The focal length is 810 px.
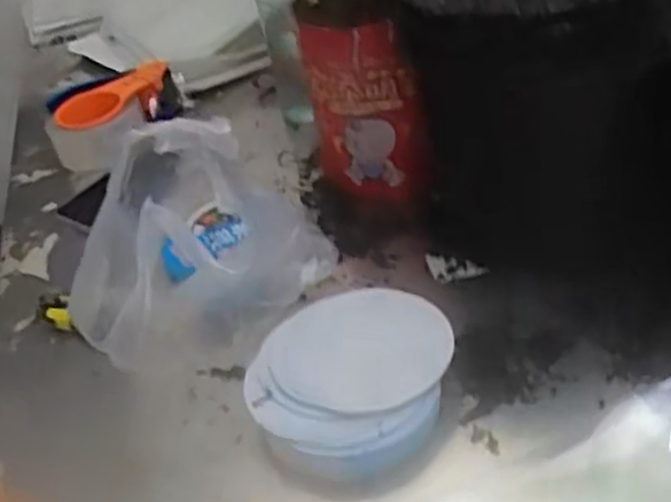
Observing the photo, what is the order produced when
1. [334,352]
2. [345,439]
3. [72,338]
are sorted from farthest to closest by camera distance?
[72,338] → [334,352] → [345,439]

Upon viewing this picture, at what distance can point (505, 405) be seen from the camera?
22.18 inches

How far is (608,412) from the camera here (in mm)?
538

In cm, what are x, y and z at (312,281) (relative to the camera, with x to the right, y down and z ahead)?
(-1.9, 2.5, 67.6)

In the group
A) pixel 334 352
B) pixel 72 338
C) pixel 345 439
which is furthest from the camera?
pixel 72 338

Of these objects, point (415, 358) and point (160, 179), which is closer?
point (415, 358)

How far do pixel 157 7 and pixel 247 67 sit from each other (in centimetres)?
35.1

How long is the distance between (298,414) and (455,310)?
16.4 centimetres

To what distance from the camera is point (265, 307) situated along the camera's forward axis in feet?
2.122

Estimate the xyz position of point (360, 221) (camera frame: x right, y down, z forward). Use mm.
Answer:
(25, -28, 783)

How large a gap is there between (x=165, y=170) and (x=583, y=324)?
1.187 ft

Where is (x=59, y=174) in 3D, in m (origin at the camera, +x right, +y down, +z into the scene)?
(-0.306, -0.085, 0.914)

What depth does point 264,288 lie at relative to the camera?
646 millimetres

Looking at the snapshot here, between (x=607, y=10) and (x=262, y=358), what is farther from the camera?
(x=262, y=358)

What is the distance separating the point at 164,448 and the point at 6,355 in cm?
19.5

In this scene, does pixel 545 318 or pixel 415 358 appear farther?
pixel 545 318

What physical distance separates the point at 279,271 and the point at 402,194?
6.70 inches

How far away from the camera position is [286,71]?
0.988 meters

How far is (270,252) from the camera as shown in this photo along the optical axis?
0.654 meters

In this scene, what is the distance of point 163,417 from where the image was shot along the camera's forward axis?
24.38 inches

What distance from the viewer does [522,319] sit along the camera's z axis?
2.042 feet

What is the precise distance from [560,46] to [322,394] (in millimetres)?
288

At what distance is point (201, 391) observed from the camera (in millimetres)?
624
